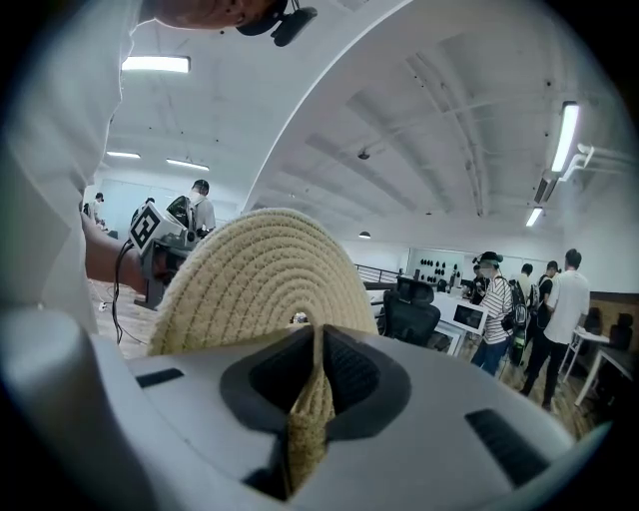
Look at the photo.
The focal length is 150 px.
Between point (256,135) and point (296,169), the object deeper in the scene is point (296,169).
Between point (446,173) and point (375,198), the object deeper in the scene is point (375,198).
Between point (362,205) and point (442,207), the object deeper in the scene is point (362,205).
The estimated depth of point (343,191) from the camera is 5.18 m.
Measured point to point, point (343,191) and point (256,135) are 3.35 m apart.
